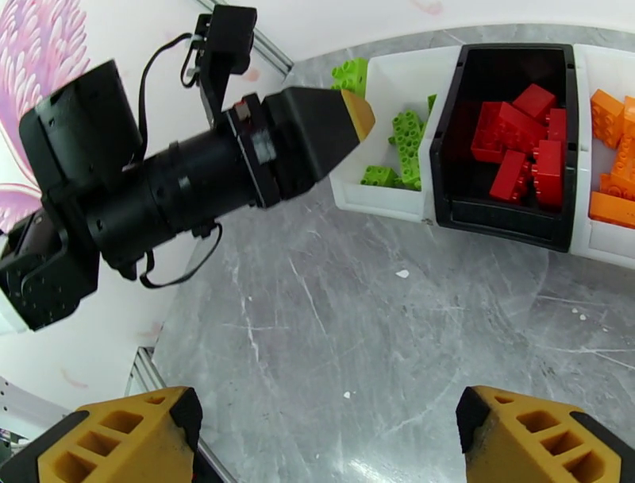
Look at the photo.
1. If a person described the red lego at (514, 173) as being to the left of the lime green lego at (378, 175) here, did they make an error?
Yes.
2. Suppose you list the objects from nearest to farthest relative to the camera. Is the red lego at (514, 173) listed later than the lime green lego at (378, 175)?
No.
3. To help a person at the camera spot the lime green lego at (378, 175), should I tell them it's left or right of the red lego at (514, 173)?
Left.
